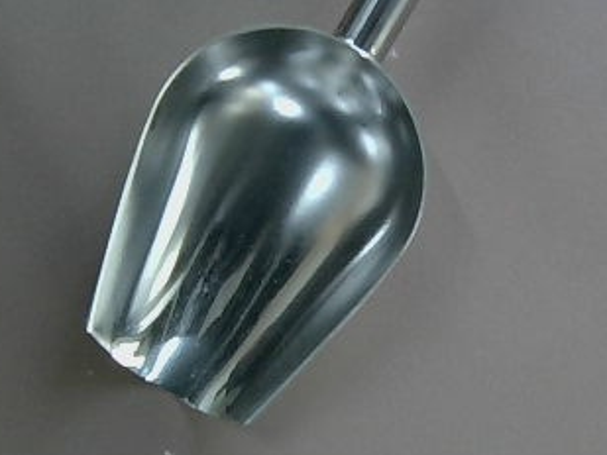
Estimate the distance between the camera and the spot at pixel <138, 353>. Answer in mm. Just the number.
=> 339
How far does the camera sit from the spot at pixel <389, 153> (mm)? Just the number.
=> 315
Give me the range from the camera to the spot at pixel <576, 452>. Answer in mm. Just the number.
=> 337
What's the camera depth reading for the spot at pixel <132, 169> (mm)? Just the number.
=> 323
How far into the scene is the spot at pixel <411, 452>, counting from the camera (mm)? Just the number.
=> 344
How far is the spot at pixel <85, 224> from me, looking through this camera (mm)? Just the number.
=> 358
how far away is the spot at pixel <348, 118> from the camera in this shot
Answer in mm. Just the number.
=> 316
